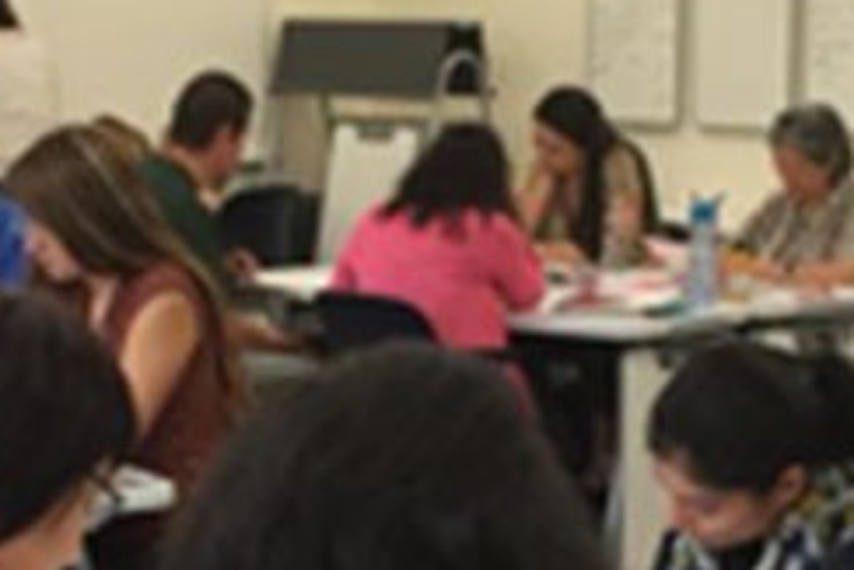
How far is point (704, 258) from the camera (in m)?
6.273
